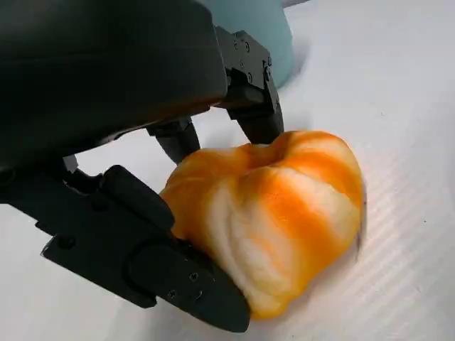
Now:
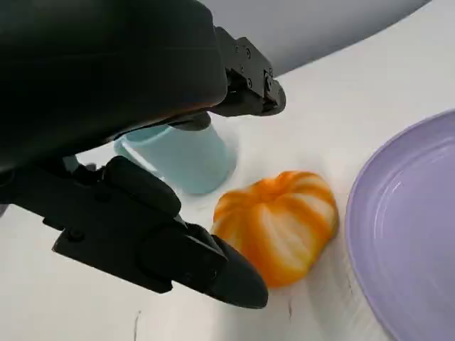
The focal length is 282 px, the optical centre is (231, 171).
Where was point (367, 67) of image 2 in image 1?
out of view
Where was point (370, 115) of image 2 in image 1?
out of view
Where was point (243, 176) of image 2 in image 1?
[305, 82]
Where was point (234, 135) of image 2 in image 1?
[300, 40]
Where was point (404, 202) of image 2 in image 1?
out of view
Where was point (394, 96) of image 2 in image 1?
out of view
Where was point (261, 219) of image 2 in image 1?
moved
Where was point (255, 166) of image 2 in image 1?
[325, 70]
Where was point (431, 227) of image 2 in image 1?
out of view
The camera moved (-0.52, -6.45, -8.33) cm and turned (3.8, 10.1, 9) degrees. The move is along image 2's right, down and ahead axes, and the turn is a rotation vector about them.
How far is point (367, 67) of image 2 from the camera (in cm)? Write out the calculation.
Match in image 1: out of view, so can't triangulate
Depth ≈ 32.3 cm
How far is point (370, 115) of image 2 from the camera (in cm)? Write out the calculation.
Match in image 1: out of view, so can't triangulate
Depth ≈ 27.8 cm
